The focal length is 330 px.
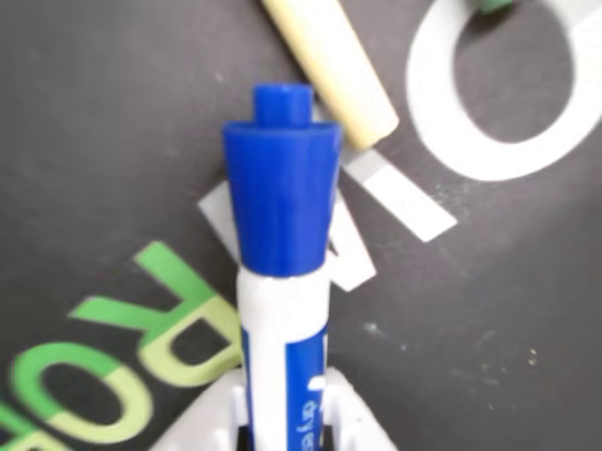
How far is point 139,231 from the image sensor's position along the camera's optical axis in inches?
2.92

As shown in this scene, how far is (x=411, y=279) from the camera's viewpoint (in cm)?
7.9

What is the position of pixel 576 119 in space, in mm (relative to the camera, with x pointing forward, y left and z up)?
(64, -55, 22)

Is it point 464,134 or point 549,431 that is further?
point 549,431

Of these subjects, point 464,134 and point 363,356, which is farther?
point 363,356

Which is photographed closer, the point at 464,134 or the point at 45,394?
the point at 464,134

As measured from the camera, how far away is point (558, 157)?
6.7cm

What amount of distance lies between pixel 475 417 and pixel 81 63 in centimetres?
13.4

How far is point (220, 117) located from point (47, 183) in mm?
40

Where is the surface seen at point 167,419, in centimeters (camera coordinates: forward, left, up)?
(10.0, 4.0, -5.8)

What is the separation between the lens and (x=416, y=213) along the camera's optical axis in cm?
7.2

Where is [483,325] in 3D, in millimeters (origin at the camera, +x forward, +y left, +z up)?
(85, -48, -25)

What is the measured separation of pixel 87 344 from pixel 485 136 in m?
0.11

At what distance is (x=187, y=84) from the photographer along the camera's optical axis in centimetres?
6.1

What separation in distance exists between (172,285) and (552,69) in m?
0.09

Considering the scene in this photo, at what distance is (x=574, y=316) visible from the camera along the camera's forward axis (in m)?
0.08

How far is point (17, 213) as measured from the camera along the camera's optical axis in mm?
72

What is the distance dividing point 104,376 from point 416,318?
87 millimetres

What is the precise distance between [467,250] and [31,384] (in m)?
0.13

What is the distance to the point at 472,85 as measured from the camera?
61 mm

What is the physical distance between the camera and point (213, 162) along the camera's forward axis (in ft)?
0.22
